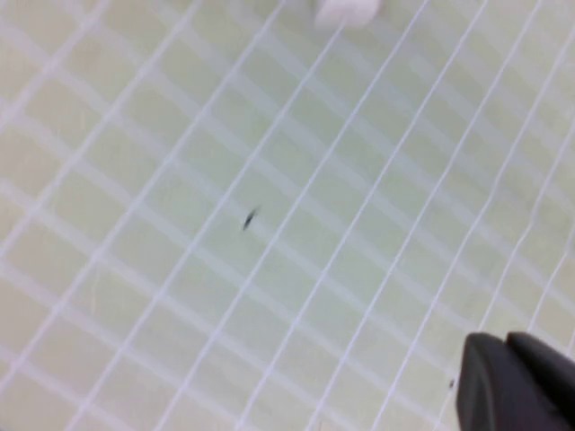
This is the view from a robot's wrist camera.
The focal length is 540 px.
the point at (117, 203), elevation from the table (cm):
0.0
